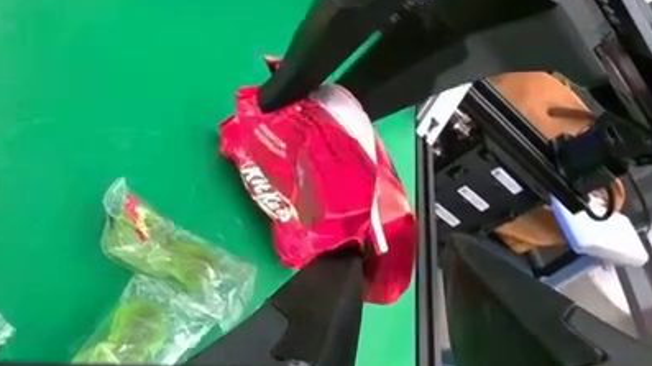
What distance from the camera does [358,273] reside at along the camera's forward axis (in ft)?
0.290

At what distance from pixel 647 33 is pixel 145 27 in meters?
0.233

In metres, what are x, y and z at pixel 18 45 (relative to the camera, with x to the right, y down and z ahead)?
(-0.127, -0.057, 0.220)

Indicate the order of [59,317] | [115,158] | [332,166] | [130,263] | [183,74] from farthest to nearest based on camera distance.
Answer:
[183,74]
[115,158]
[130,263]
[59,317]
[332,166]

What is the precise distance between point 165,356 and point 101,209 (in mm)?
63

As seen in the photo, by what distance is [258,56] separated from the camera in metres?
0.337

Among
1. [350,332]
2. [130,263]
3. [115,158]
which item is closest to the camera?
[350,332]

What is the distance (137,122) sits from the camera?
242mm

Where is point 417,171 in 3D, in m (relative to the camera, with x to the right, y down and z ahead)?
(0.071, -0.009, 0.407)

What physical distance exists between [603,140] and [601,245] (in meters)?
0.270

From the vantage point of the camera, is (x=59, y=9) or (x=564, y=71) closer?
(x=564, y=71)

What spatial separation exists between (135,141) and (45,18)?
69 millimetres

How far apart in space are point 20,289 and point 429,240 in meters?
0.259

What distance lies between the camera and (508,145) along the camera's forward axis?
1.877 ft

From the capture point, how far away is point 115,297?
19.3 cm

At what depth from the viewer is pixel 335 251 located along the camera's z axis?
9.4 cm

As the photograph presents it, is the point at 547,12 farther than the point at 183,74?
No

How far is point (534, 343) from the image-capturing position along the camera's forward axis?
63mm

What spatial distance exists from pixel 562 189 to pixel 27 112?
1.832 feet

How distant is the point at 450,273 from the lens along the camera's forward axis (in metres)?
0.095

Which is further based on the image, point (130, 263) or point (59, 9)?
point (59, 9)

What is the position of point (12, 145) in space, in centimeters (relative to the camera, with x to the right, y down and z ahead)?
(-11.5, -1.4, 19.6)

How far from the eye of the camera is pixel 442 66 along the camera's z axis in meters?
0.137
